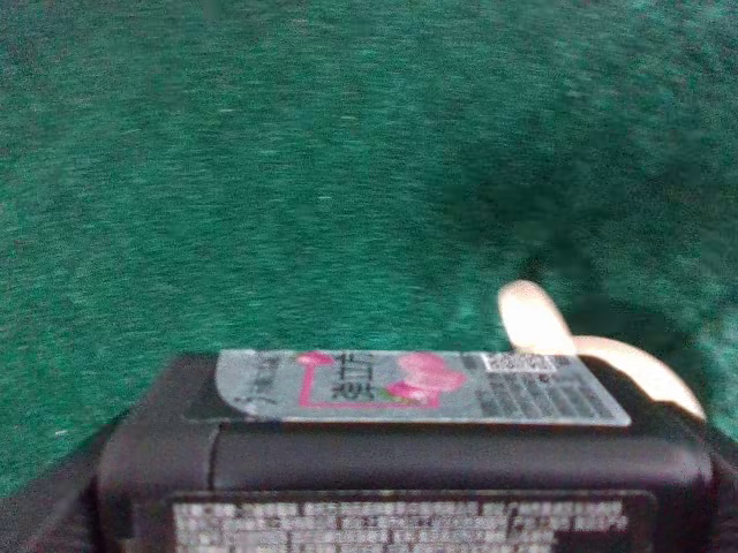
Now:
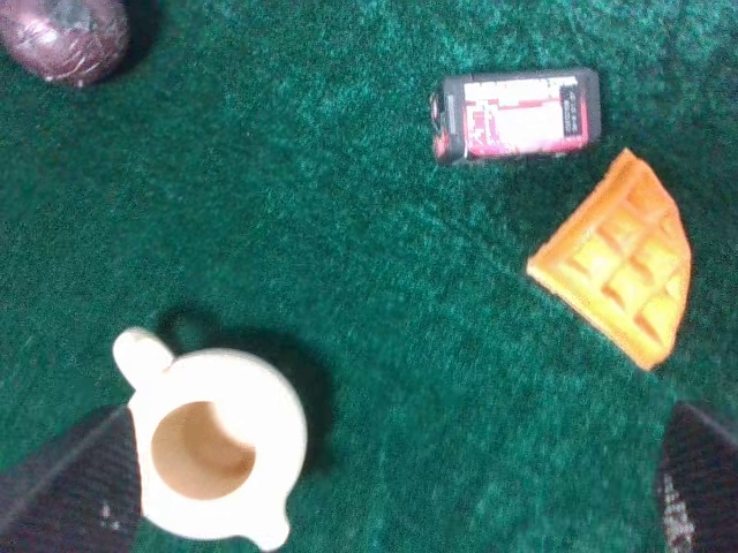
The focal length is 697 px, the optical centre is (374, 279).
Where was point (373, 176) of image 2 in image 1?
out of view
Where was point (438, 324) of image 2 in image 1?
out of view
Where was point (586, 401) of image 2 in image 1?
out of view
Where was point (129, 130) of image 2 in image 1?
out of view
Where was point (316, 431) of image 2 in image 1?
out of view
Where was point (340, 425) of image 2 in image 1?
out of view
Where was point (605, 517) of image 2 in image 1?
out of view
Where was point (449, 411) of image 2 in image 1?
out of view
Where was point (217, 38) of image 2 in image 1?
out of view
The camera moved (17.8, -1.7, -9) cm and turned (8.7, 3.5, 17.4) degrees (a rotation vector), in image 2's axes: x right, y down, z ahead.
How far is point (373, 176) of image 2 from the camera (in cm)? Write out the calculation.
Match in image 1: out of view, so can't triangulate
Depth by eye ≈ 34.2 cm
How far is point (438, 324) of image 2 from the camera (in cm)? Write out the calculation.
Match in image 1: out of view, so can't triangulate
Depth by eye ≈ 33.7 cm
